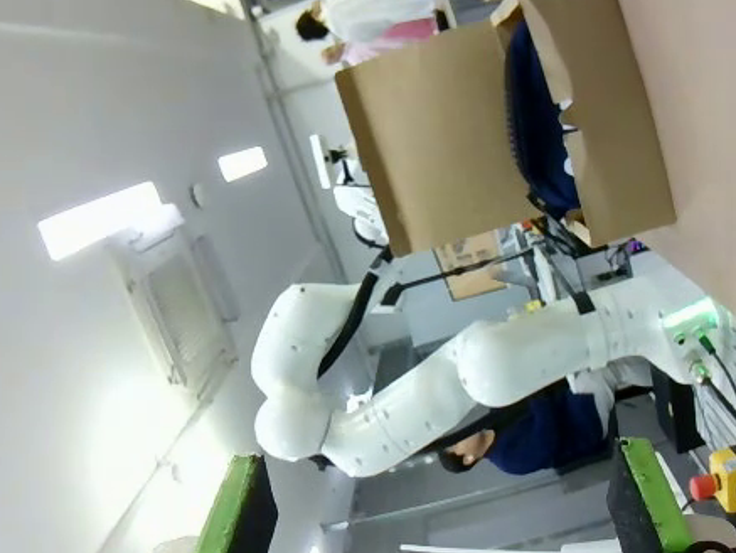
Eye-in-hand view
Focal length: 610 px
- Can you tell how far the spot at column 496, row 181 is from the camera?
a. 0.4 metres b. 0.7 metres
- b
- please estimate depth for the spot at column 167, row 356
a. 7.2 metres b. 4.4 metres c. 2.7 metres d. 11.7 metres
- c
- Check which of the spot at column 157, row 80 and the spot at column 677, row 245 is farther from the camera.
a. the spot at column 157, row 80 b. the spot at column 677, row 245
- a
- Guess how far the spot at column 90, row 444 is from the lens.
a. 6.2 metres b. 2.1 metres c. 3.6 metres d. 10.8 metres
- b
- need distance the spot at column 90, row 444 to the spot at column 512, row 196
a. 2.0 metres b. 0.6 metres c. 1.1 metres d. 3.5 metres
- a
